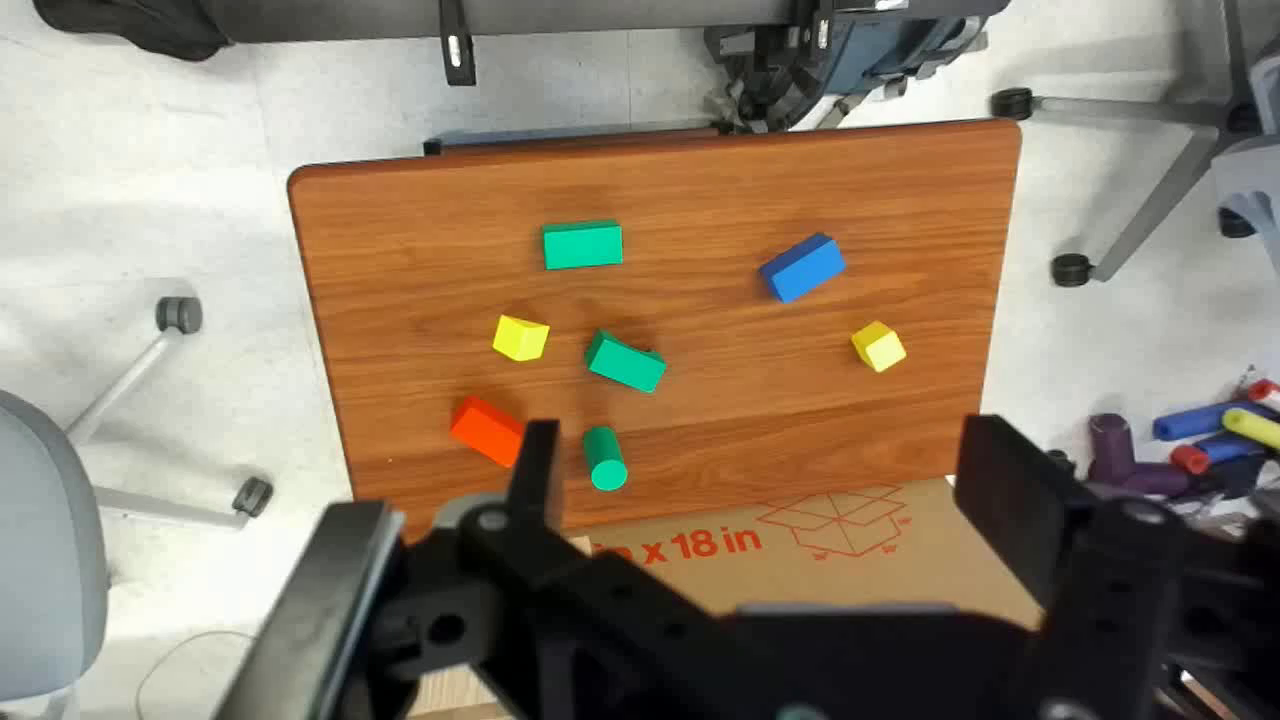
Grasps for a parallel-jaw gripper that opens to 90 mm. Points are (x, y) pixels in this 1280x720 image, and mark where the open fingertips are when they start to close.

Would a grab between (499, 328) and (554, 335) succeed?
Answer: Yes

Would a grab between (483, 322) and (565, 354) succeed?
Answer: Yes

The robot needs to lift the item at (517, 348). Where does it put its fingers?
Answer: [[489, 326], [562, 346]]

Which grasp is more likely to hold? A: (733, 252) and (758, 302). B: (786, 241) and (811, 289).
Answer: B

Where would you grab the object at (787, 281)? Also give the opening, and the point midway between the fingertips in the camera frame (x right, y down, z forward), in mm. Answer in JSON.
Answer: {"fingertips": [[788, 225], [831, 291]], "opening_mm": 74, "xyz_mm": [144, -89, 628]}

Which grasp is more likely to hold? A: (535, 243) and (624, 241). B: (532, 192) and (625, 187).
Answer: A

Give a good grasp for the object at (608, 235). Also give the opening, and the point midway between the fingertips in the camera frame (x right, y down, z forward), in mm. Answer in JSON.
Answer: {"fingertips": [[577, 209], [583, 271]], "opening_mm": 51, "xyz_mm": [-49, -98, 589]}

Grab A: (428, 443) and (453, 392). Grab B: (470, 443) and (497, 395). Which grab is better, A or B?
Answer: B

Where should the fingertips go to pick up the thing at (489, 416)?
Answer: [[437, 438], [531, 404]]

